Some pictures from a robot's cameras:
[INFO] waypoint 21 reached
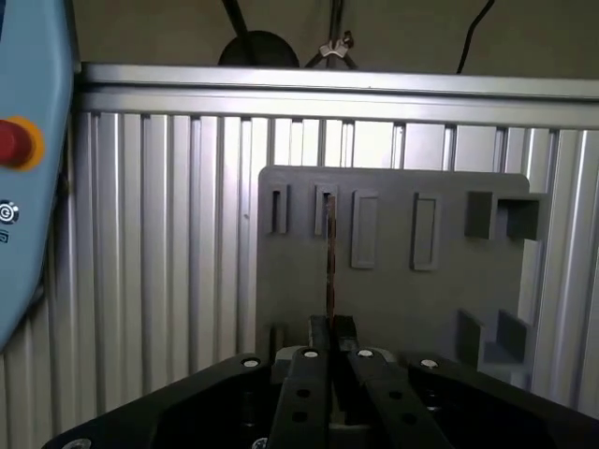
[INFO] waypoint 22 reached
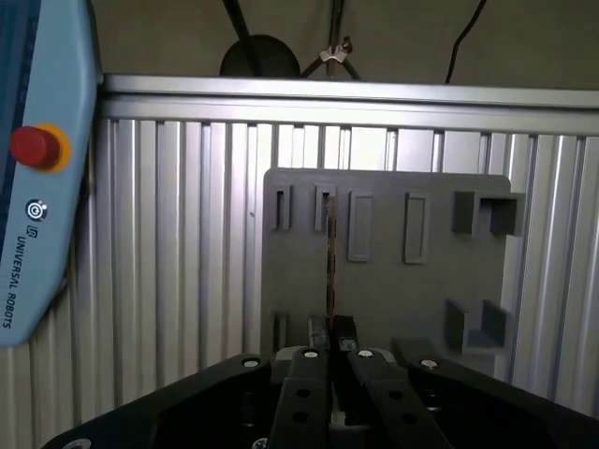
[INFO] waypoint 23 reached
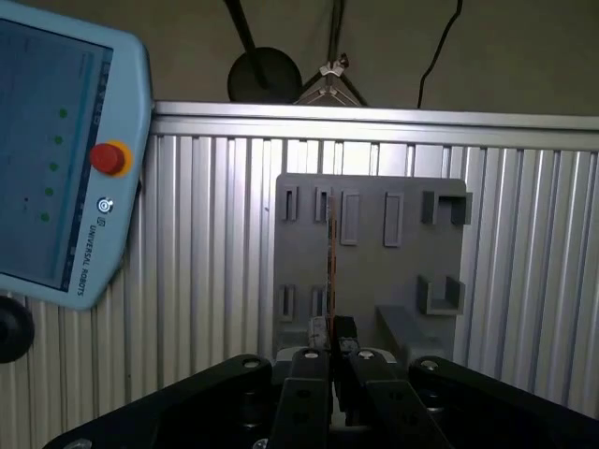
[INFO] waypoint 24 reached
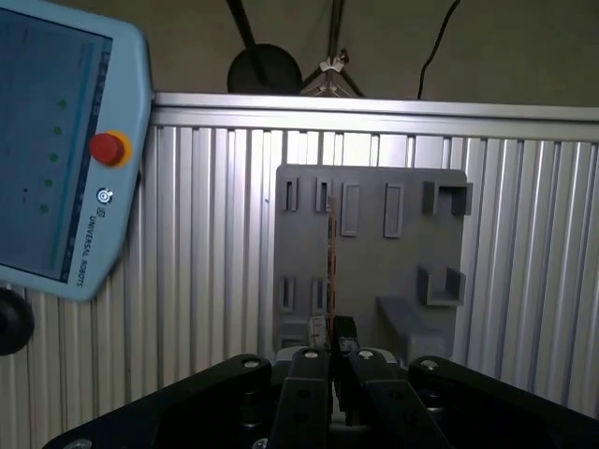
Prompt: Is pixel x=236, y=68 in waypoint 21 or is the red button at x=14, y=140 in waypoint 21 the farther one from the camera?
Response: pixel x=236, y=68 in waypoint 21

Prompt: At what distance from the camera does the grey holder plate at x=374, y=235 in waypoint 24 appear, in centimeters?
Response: about 40.5 centimeters

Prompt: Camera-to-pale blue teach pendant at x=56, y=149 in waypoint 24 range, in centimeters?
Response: about 38.0 centimeters

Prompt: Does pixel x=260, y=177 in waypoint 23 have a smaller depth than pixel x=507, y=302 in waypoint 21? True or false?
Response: false

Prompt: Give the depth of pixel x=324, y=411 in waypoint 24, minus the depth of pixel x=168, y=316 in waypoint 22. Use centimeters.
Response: -24.9 centimeters

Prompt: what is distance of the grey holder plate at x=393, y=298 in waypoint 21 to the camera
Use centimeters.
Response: about 28.9 centimeters

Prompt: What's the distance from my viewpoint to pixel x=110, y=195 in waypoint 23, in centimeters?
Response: about 37.7 centimeters

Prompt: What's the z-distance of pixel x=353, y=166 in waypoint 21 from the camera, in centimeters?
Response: about 27.9 centimeters

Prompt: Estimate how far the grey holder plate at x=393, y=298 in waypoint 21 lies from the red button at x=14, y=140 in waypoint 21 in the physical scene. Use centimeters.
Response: about 28.5 centimeters

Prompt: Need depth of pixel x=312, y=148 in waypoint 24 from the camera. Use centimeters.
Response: about 40.7 centimeters

